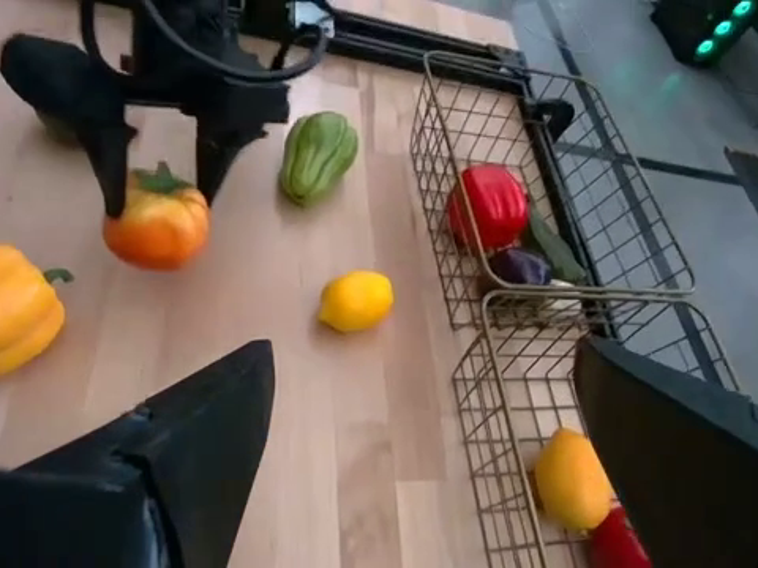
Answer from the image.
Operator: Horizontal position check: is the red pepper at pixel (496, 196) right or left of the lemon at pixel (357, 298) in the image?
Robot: Right.
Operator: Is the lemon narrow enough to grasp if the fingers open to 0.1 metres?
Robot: Yes.
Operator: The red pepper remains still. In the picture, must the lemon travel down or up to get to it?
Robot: Up.
